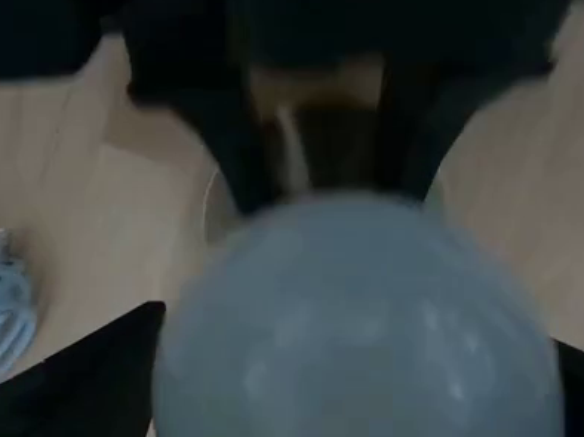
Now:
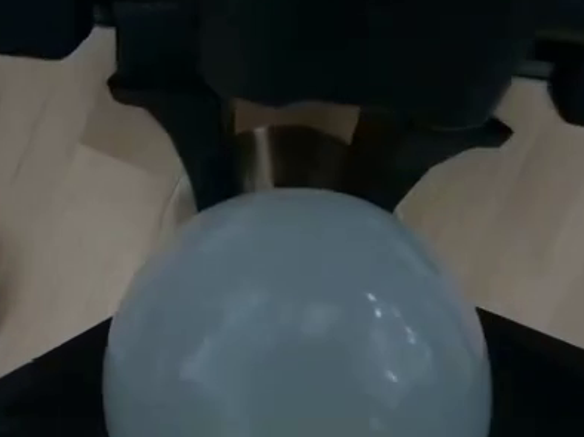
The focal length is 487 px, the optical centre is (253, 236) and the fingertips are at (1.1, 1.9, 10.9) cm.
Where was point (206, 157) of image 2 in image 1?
[236, 146]
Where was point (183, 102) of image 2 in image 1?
[206, 95]
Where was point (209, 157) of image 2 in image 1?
[239, 145]
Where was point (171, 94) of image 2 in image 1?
[193, 87]
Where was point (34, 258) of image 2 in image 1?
[69, 248]
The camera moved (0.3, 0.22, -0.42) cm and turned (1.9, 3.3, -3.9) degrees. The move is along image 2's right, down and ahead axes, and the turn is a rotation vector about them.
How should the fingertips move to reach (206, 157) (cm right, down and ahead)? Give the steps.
In image 1: (236, 146)
Lens distortion: small
With the camera's turn undone = (236, 146) rotated by (-1.9, -3.3, 3.9) degrees = (214, 160)
Disparity in x = 214 - 206 = 8 px, too small to triangulate
Depth by eye: about 16.0 cm
Right of the camera = (x - centre x) * depth / focal length = (206 - 253) * 16.0 / 487 = -1.5 cm
Down from the camera = (y - centre y) * depth / focal length = (157 - 236) * 16.0 / 487 = -2.6 cm
From the fingertips = (right, down, depth) - fingertips = (-1.5, -2.6, 16.0) - (1.1, 1.9, 10.9) = (-2.6, -4.5, 5.1) cm
Would closing now pinch that exact spot? no
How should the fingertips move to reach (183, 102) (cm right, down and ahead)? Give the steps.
In image 1: (206, 95)
Lens distortion: small
With the camera's turn undone = (206, 95) rotated by (-1.9, -3.3, 3.9) degrees = (187, 108)
Disparity in y = 108 - 102 = 6 px, too small to triangulate
Depth by eye: about 14.0 cm
Right of the camera = (x - centre x) * depth / focal length = (183 - 253) * 14.0 / 487 = -2.0 cm
Down from the camera = (y - centre y) * depth / focal length = (102 - 236) * 14.0 / 487 = -3.9 cm
From the fingertips = (right, down, depth) - fingertips = (-2.0, -3.9, 14.0) - (1.1, 1.9, 10.9) = (-3.1, -5.8, 3.1) cm
Would closing now pinch that exact spot? no
